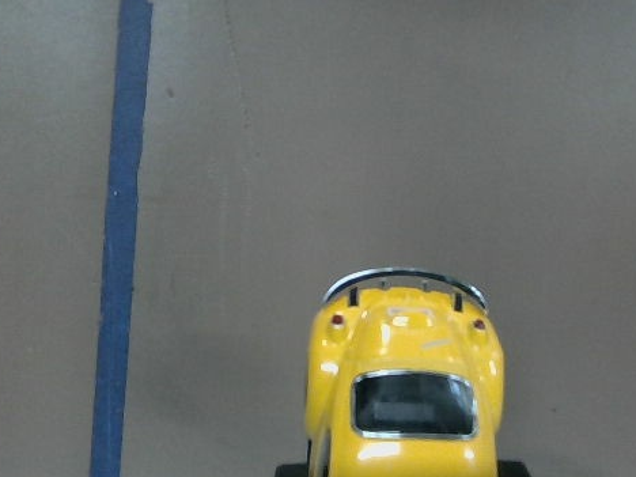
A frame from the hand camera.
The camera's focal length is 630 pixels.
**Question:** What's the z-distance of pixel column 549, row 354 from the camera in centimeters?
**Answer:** 22.7 cm.

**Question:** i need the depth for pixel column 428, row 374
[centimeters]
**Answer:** 13.6 cm.

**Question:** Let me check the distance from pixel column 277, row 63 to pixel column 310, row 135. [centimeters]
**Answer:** 2.6 cm.

